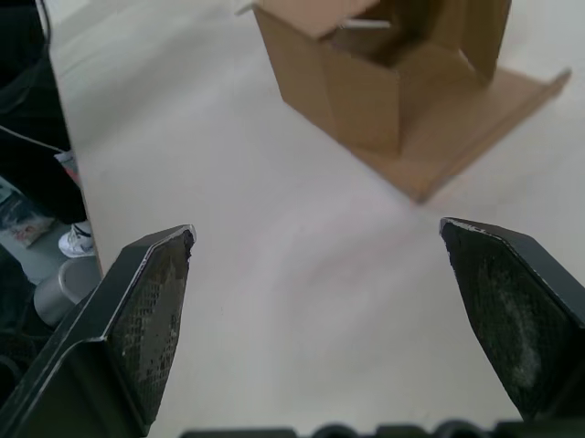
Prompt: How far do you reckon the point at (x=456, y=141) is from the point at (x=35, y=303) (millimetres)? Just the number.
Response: 424

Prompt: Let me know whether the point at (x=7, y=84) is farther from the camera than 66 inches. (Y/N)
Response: N.

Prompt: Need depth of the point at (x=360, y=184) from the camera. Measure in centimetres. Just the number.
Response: 20.7

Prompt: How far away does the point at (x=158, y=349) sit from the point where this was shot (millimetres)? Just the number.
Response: 73

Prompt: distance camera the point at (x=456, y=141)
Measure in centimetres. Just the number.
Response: 19.9

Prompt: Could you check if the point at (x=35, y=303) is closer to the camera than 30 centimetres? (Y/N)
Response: N.

